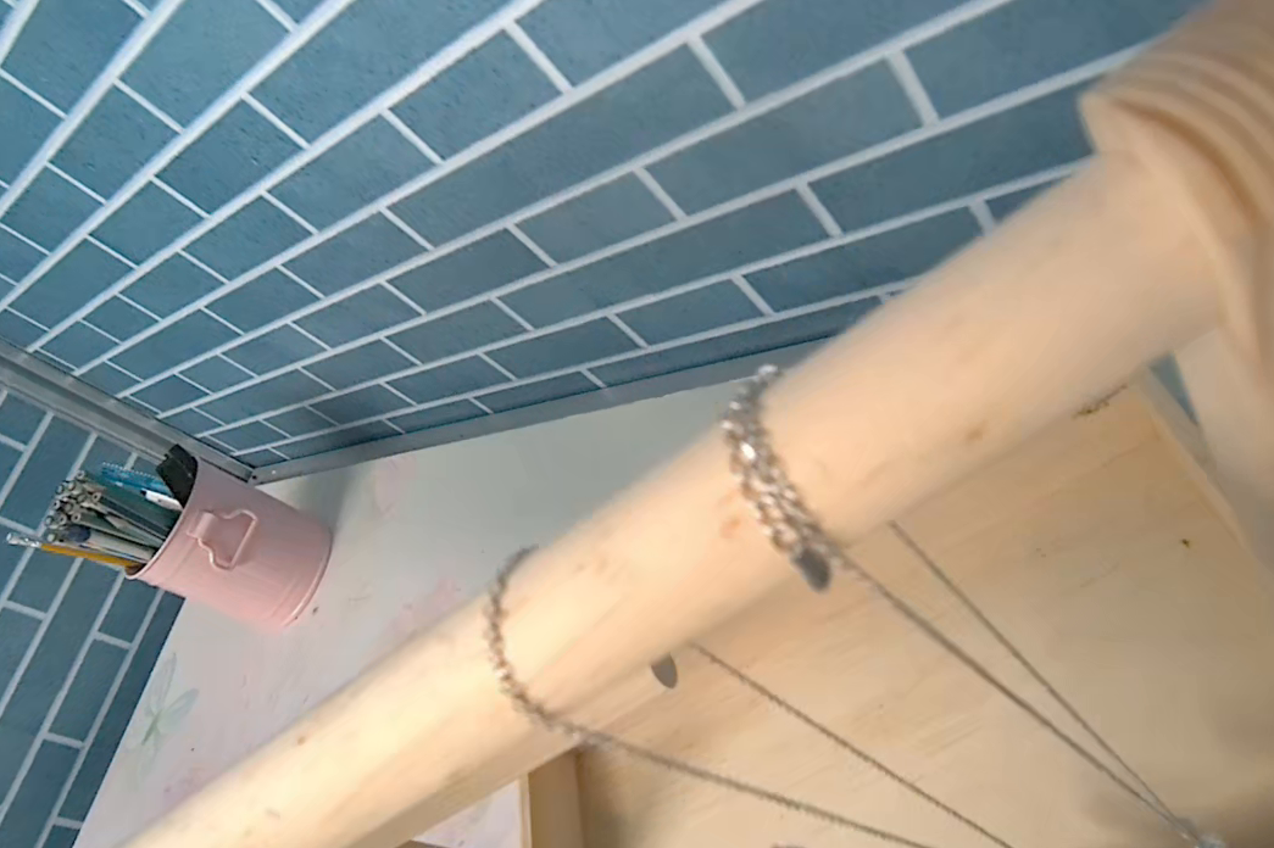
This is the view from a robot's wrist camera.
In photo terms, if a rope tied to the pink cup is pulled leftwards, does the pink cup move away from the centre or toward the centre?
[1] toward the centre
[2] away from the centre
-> [2] away from the centre
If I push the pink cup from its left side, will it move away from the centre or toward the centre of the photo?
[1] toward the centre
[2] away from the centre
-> [1] toward the centre
